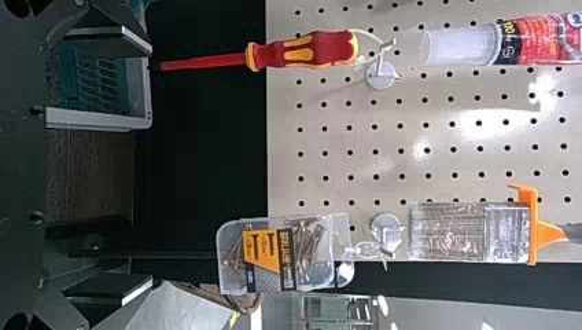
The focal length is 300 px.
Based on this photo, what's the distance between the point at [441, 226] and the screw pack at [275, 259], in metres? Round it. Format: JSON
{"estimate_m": 0.14}

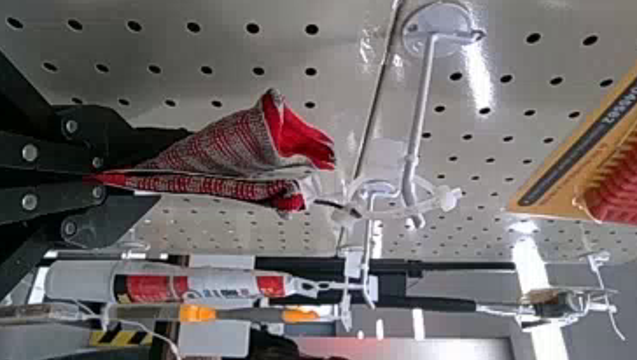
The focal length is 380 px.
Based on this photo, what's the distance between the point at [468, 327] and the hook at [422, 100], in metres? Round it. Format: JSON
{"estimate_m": 2.81}

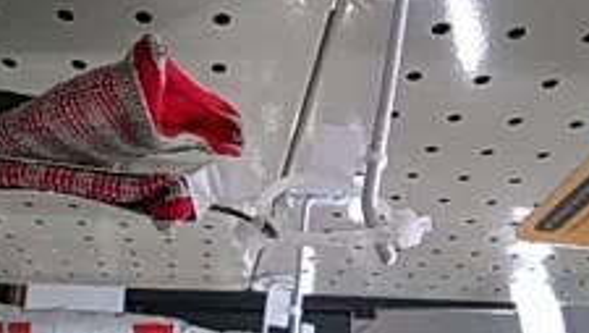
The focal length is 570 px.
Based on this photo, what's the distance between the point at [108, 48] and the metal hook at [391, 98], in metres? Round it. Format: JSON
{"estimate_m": 0.12}

